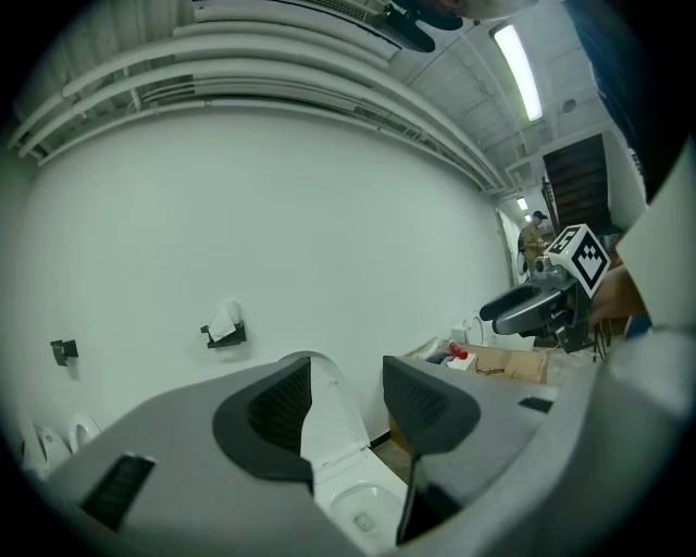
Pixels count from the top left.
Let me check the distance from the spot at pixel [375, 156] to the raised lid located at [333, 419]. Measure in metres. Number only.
1.793
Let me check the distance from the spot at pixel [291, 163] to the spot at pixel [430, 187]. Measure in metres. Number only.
1.400
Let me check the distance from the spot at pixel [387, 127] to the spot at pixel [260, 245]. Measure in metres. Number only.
1.676
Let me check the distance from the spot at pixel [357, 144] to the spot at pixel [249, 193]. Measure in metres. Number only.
0.968
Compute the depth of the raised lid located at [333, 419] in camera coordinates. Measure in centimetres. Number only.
58.3
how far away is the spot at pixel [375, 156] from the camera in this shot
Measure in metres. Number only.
1.200
